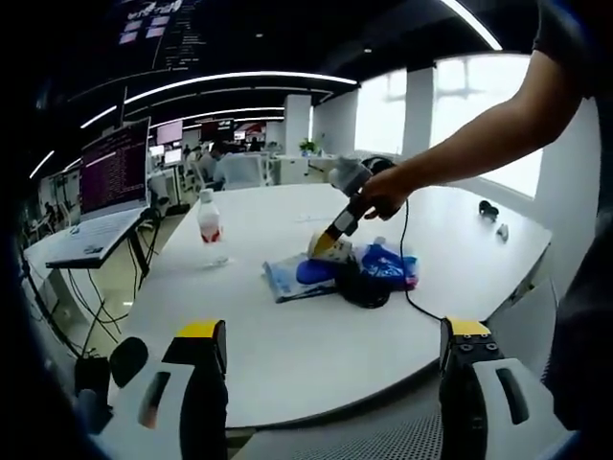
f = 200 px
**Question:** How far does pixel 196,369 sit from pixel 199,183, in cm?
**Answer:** 293.6 cm

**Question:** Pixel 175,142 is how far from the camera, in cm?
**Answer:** 245.1 cm

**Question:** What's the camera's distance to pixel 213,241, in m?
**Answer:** 0.397 m

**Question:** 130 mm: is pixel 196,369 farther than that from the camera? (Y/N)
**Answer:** N

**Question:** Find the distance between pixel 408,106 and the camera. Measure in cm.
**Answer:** 272.9 cm

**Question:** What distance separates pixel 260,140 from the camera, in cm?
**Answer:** 565.0 cm

